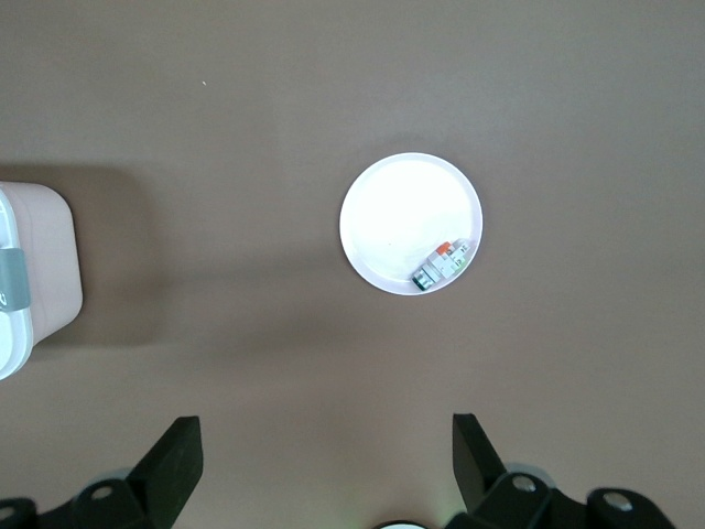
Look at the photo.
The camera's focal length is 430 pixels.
Find the difference in distance from the camera, the spot at (290, 411) versus the spot at (182, 46). (Unit: meters)
Answer:
I'd say 0.092 m.
Say the depth of the spot at (55, 187). (Unit: meters)
Answer:
0.569 m.
What's the depth to the spot at (346, 299) (meters)?
Answer:
Depth: 0.591 m.
Distance of the spot at (307, 238) relative to the spot at (346, 299) (meters)?
Answer:
Just about 0.099 m.
Please report the distance between the lens and the spot at (307, 238). (Unit: meters)
Answer:
Looks like 0.577 m.
